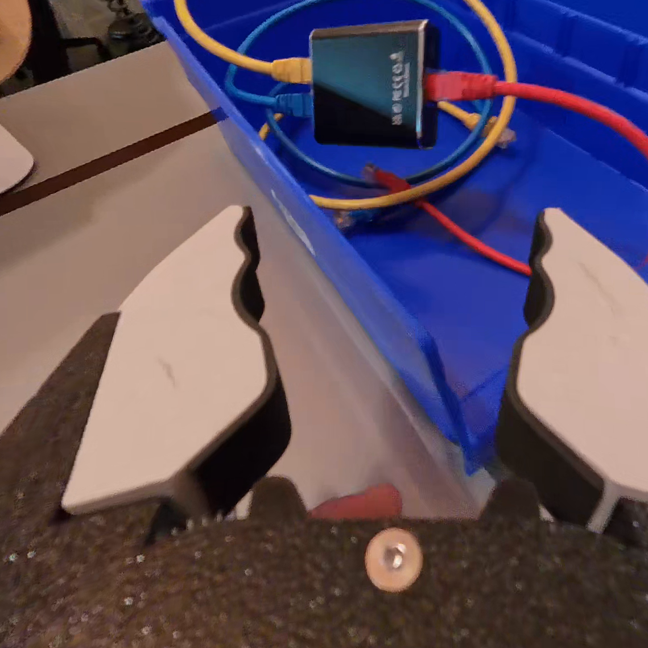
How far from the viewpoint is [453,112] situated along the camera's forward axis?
293 mm

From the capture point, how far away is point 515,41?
0.262m

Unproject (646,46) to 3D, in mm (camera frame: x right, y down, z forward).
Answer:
(165, -142, 192)

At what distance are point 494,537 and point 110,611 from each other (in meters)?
0.040

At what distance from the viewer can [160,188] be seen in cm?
32.5

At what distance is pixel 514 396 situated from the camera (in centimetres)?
7.0

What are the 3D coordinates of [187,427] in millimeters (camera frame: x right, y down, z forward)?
(-19, 14, 74)

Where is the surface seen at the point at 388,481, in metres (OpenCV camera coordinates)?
(0.028, 0.060, 0.196)

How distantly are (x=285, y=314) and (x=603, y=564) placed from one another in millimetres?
207

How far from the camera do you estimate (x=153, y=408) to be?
0.077m

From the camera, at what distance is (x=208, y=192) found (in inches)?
12.29

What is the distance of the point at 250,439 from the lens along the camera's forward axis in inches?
2.91

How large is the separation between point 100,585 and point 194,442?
0.058 ft

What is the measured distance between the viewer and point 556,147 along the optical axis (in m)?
0.268

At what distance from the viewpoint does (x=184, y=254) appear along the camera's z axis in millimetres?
107
